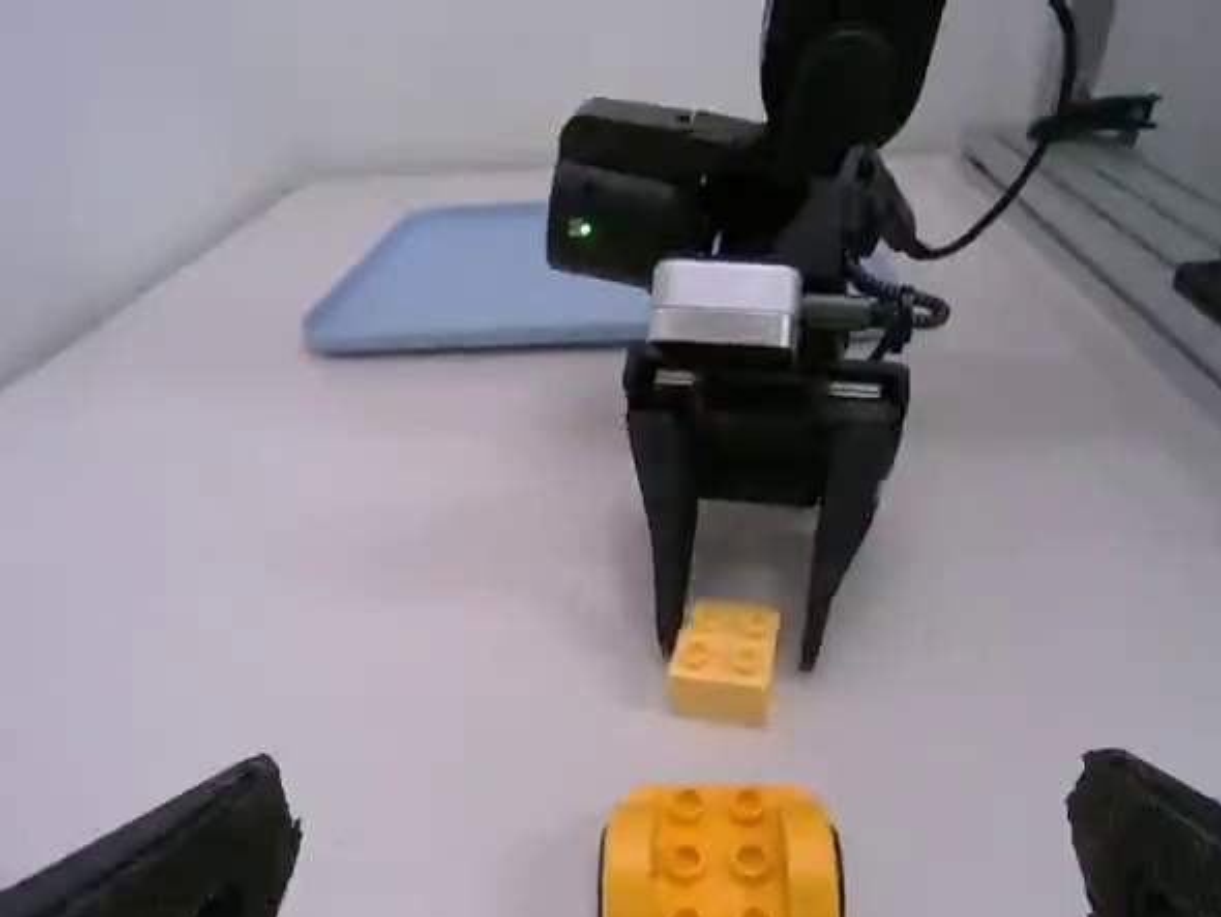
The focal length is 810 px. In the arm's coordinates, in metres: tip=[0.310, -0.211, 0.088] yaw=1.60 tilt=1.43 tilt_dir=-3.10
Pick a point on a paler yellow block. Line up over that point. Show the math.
Paler yellow block: pixel (725, 661)
Going straight down, the gripper lands: below the picture
Offset right in the picture: about 0.004 m
Offset up in the picture: about 0.125 m
Picture right, in the arm's axes = (cos(yaw), sin(yaw)) = (cos(1.60), sin(1.60)) = (-0.029, 1.000)
Picture up, in the arm's axes = (-sin(yaw), cos(yaw)) = (-1.000, -0.029)
Move = offset right * picture right + offset up * picture up = 0.004 * (-0.029, 1.000) + 0.125 * (-1.000, -0.029) = (-0.125, 0.000) m
Goal = tip + move = (0.310, -0.211) + (-0.125, 0.000) = (0.185, -0.211) m
Distance to move = sqrt((-0.125)^2 + 0.000^2) = 0.125 m
Lined up before the move (within 0.02 m)? 0.125 >= 0.02, so no
